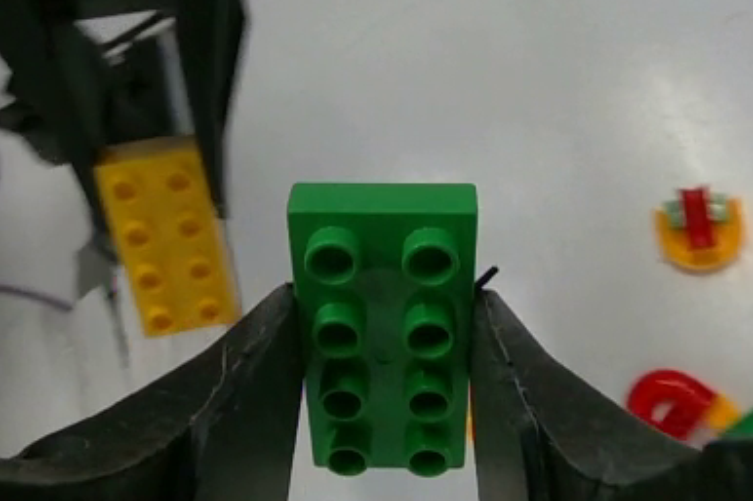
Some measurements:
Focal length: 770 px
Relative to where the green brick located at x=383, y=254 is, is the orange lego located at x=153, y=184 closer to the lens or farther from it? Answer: farther
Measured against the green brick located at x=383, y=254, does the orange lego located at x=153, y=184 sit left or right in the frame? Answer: left
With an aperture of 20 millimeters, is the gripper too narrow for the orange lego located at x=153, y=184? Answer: yes
